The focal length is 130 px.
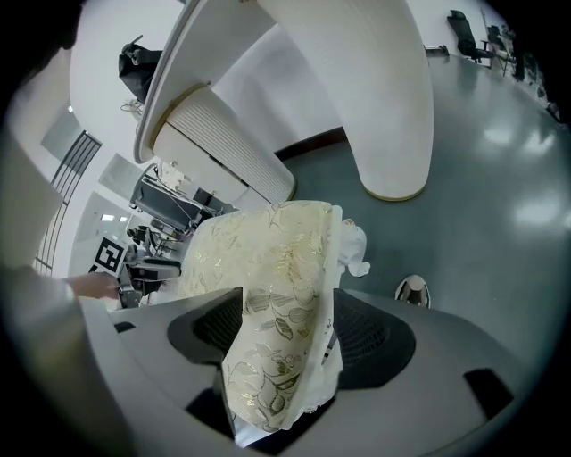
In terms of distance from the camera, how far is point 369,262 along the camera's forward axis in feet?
1.359

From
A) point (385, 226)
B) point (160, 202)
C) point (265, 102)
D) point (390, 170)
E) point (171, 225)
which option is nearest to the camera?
point (390, 170)

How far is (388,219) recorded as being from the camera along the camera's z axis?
1.395 feet

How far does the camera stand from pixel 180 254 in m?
2.005

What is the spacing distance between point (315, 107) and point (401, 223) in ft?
2.406

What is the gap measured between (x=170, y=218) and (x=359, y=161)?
221.3cm

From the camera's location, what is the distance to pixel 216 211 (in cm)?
141.4

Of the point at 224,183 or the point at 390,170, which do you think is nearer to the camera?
the point at 390,170

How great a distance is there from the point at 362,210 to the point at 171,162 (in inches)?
32.47

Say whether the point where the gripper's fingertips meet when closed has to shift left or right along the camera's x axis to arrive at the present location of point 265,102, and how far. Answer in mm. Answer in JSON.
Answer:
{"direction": "left", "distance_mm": 112}

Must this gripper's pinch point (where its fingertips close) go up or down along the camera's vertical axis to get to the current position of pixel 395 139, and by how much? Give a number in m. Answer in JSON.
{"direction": "up", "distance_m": 0.265}

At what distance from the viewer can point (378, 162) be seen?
0.341 meters

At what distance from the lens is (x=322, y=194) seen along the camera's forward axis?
0.672 m

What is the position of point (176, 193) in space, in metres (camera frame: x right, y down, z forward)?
(-1.363, -0.389, 1.397)

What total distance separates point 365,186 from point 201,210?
1675 mm

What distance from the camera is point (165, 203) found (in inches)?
57.90

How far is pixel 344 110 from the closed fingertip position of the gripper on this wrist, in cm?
42.9

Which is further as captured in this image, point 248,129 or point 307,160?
point 307,160

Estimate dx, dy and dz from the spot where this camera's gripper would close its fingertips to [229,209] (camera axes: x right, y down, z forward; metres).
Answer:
(-0.556, -0.206, 1.203)

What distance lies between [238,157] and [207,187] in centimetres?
20.9

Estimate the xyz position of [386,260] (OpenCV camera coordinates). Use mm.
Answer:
(341, 120, 382)

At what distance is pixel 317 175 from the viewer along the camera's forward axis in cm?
75.3

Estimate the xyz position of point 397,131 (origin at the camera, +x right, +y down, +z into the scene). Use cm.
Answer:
(26.8, -22.2, 22.7)

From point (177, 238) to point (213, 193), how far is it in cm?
244.5

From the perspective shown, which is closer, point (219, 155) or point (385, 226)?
point (385, 226)

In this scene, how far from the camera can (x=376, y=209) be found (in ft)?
1.535

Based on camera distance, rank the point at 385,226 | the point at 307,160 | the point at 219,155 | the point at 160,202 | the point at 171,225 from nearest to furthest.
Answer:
the point at 385,226 < the point at 219,155 < the point at 307,160 < the point at 160,202 < the point at 171,225
